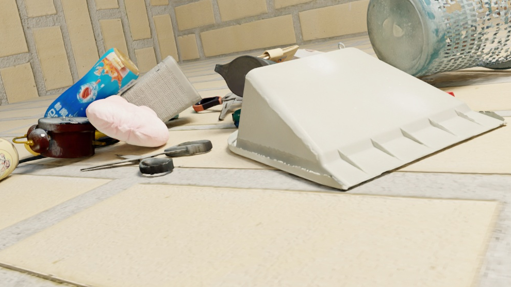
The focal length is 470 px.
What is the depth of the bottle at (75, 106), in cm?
77.7
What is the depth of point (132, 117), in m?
0.672
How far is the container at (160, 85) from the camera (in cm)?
82.4
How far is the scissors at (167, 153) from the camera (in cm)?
59.1
